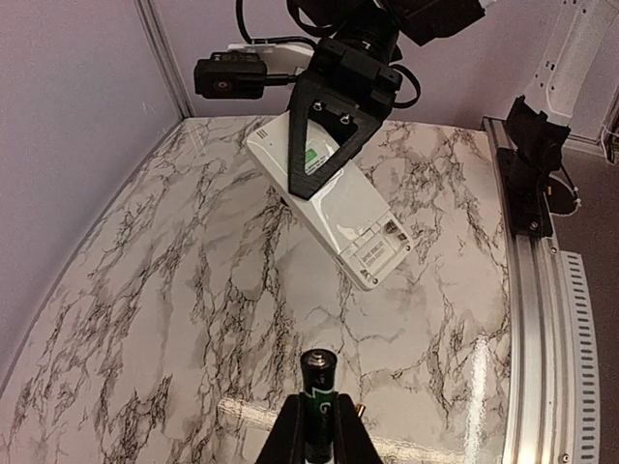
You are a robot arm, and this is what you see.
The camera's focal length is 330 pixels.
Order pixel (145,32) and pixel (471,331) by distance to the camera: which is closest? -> pixel (471,331)
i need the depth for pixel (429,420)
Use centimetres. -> 28.3 centimeters
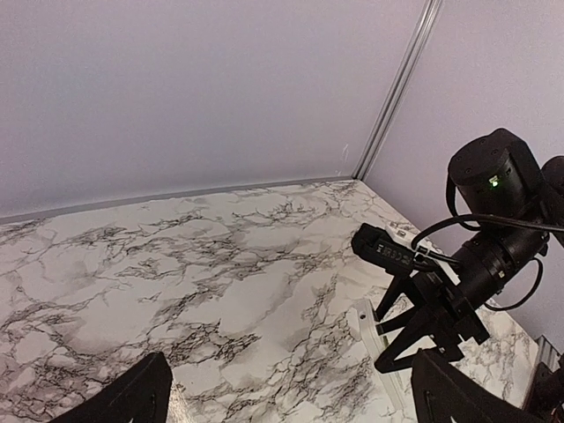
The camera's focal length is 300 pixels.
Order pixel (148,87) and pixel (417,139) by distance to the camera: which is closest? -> pixel (148,87)
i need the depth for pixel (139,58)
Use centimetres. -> 38.5 centimeters
